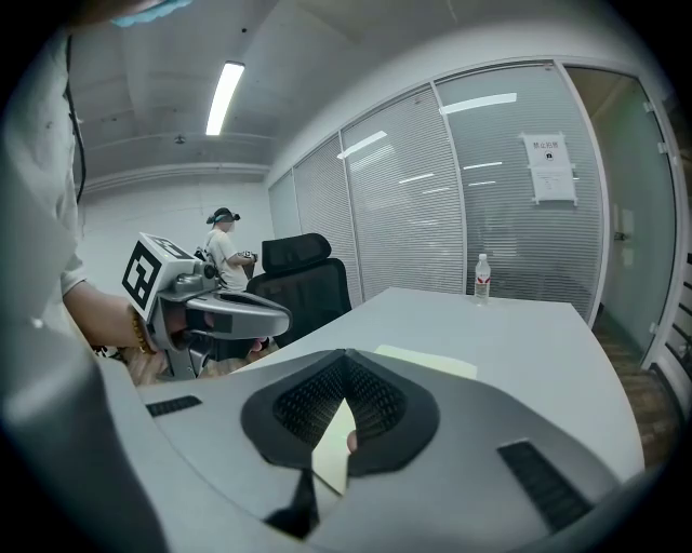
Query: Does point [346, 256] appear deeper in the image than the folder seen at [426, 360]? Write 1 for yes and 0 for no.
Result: 1
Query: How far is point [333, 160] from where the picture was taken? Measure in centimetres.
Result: 167.3cm.
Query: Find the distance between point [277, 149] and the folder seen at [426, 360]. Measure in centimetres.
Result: 348.0cm.
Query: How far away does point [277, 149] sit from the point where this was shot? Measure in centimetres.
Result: 238.3cm.
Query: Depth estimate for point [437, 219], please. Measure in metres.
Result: 1.144m.
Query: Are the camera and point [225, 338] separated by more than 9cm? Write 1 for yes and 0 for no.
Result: 1
